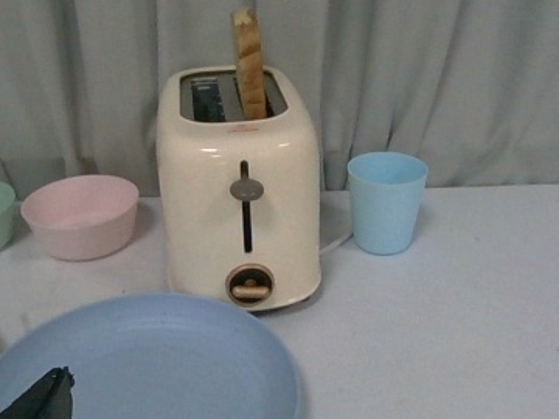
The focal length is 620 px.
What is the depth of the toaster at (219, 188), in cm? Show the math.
Physical size ≈ 12.6 cm
Edge pixels: (161, 189), (319, 187)
Size in pixels = √((319 − 161)² + (189 − 187)²) = 158 px
Depth = focal length × physical size ÷ size in pixels = 620 × 12.6 ÷ 158 = 49.4 cm
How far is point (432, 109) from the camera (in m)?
0.667
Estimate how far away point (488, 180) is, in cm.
72.3
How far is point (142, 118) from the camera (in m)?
0.658
